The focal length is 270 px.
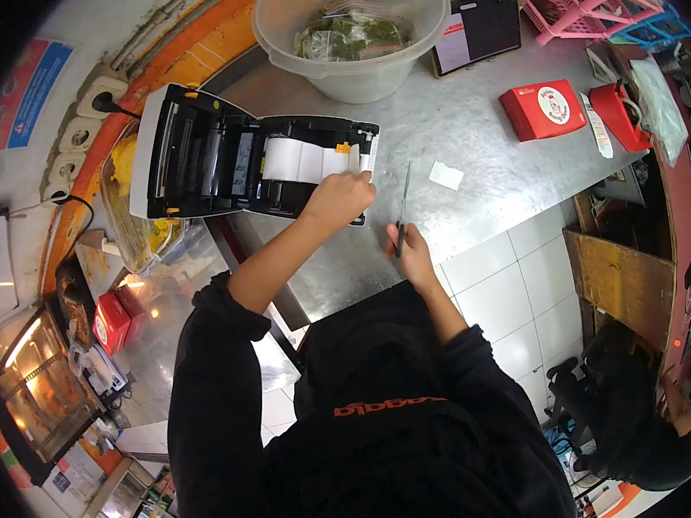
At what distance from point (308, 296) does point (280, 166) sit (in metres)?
0.270

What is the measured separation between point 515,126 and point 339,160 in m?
0.371

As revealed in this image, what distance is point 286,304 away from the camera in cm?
53.5

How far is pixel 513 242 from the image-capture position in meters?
1.141

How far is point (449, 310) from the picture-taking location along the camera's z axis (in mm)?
363

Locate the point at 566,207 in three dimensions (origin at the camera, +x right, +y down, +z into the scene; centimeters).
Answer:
(117.2, -29.6, 103.8)

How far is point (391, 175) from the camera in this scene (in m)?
0.476

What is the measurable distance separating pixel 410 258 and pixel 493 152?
0.982ft

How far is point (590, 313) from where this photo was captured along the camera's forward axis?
1.050 metres

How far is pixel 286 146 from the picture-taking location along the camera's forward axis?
1.208 ft

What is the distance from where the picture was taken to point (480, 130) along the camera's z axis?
1.425 ft

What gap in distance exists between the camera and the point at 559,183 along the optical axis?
42.1 centimetres

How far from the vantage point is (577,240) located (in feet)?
3.210

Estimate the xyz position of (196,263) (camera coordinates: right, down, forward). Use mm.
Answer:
(-1275, 24, 2013)

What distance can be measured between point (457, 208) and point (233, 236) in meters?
0.450

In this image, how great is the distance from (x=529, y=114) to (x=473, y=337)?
16.71 inches

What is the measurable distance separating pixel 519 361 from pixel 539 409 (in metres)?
0.724

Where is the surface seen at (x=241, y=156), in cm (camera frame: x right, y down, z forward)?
(-18.7, -18.2, 42.2)
